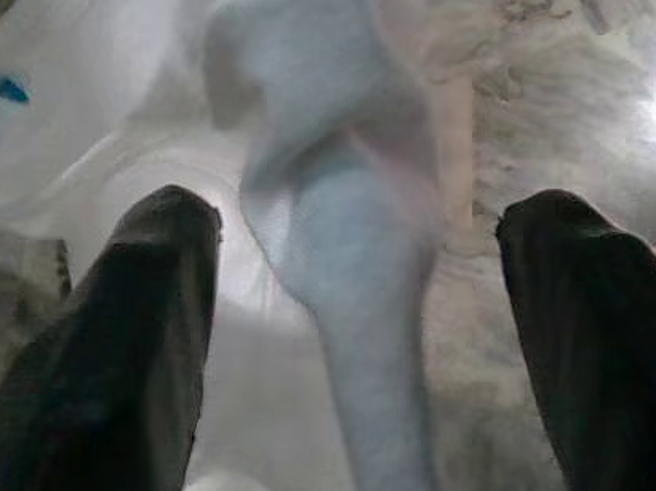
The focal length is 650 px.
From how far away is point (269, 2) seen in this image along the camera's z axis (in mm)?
104

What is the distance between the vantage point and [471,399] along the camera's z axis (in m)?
1.02

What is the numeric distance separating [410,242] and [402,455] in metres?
0.03

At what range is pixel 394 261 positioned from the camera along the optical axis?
3.66 inches

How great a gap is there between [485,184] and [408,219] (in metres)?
1.12

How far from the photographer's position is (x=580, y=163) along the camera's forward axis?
4.343ft

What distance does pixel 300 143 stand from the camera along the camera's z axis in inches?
3.95

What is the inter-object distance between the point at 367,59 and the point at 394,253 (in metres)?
0.03

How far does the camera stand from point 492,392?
104.6cm

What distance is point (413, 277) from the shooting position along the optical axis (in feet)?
0.31

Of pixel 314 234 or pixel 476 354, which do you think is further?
pixel 476 354

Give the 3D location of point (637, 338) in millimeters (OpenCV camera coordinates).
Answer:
(31, 9, 65)

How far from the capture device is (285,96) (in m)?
0.10

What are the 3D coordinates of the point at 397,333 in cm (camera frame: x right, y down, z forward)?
(1.0, 1.2, 9.1)

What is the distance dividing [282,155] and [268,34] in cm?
2.1

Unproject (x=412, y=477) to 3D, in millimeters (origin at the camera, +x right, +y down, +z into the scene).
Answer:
(11, 30, 85)

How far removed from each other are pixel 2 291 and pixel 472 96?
2.900 ft

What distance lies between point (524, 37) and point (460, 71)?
23.4 centimetres

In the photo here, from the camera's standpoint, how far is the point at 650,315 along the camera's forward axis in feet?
0.22

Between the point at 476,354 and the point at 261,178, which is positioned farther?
the point at 476,354
